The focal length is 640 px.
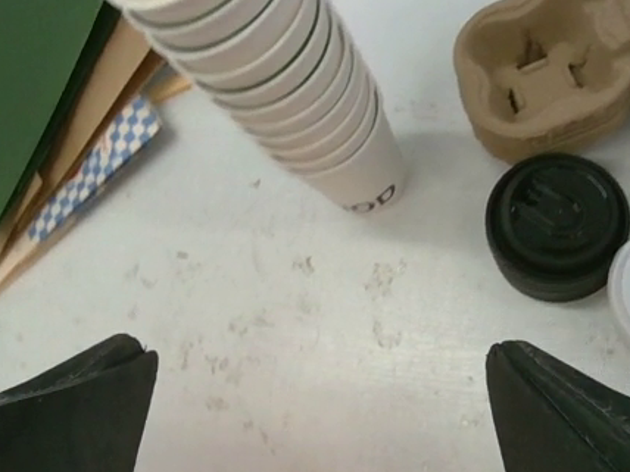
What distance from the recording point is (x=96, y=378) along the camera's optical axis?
0.11m

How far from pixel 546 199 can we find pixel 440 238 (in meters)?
0.10

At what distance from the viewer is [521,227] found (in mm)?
400

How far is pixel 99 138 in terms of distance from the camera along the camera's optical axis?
2.059 ft

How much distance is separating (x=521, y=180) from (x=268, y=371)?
246 millimetres

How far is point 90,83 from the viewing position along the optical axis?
2.062 feet

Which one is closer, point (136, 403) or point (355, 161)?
point (136, 403)

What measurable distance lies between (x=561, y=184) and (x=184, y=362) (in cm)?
33.4

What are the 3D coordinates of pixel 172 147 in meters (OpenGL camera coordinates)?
(-0.137, 0.085, -0.628)

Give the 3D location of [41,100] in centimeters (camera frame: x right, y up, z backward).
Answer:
(-26.1, 12.9, -62.3)

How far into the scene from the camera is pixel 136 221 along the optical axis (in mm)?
617

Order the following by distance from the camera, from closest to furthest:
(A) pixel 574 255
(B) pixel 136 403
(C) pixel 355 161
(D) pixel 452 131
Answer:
(B) pixel 136 403 < (A) pixel 574 255 < (C) pixel 355 161 < (D) pixel 452 131

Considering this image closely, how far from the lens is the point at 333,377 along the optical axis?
48.8 centimetres

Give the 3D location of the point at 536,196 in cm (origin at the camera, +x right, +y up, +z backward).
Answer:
(14.1, 2.5, -40.4)

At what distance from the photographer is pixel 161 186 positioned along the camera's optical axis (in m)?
0.62

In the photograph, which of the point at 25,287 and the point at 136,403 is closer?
the point at 136,403

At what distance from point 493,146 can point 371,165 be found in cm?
8.4

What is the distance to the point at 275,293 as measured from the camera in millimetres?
532

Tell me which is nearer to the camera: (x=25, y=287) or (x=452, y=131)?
(x=452, y=131)

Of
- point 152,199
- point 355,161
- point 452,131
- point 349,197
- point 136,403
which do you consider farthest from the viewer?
point 152,199

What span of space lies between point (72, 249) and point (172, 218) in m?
0.12

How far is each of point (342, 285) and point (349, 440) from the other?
12.0cm

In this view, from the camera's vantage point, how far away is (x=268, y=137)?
1.255 ft
